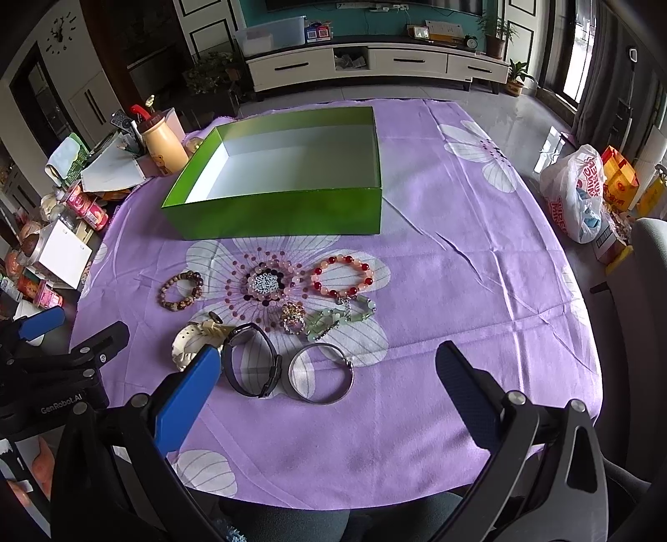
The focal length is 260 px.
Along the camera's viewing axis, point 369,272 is 27.3 cm out.
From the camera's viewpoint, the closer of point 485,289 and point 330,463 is point 330,463.
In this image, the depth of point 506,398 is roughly 6.1 cm.
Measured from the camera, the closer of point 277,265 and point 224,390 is point 224,390.
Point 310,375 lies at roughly 22.7 cm from the camera.
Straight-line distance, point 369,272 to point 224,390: 19.7 cm.
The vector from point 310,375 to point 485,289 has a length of 20.5 cm.
